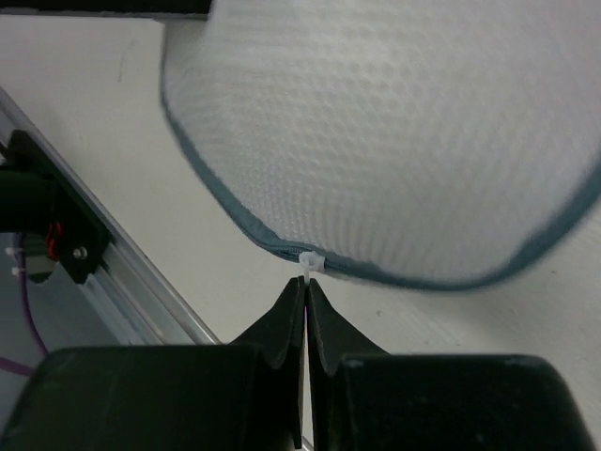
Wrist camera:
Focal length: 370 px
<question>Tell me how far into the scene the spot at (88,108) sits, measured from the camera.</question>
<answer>Approximately 0.380 metres.</answer>
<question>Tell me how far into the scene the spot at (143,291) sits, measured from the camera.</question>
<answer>Approximately 0.354 metres.</answer>
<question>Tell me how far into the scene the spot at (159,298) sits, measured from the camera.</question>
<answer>Approximately 0.344 metres.</answer>
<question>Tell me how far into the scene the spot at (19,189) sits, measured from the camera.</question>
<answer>Approximately 0.359 metres.</answer>
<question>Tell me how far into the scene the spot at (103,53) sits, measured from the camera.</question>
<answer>Approximately 0.364 metres.</answer>
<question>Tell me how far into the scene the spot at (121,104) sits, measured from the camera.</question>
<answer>Approximately 0.356 metres.</answer>
